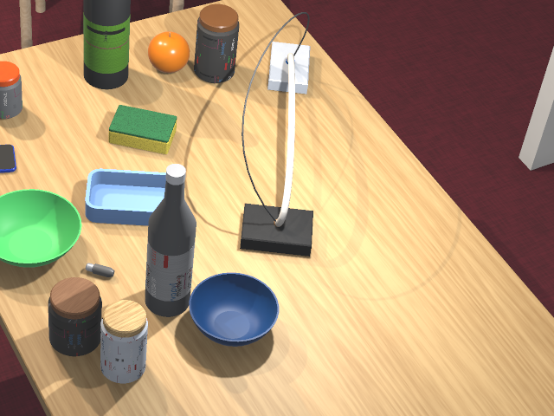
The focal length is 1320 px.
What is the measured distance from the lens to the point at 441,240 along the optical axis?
2389 millimetres

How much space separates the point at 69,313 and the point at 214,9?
0.787m

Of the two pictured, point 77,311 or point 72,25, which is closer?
point 77,311

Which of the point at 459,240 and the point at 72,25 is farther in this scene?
the point at 72,25

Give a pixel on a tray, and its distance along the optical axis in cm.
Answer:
[123,196], 238.1 cm

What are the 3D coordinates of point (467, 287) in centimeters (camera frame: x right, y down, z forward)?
(33.3, 13.9, 231.4)

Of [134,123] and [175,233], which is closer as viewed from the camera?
[175,233]

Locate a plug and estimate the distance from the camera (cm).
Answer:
[99,269], 223.4 cm

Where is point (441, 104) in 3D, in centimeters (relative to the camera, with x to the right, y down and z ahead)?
(45.5, -28.7, 366.0)

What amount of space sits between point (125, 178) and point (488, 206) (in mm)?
1295

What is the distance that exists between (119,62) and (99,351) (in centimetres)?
66.4

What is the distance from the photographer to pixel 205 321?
7.177 feet

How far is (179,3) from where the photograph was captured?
3297mm

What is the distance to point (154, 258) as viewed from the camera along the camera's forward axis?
6.919 feet

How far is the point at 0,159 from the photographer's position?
2.409 m

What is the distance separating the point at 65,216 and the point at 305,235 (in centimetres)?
42.1

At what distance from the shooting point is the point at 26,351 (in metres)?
2.117

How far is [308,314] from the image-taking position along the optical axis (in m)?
2.233

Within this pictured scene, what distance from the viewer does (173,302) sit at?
85.59 inches
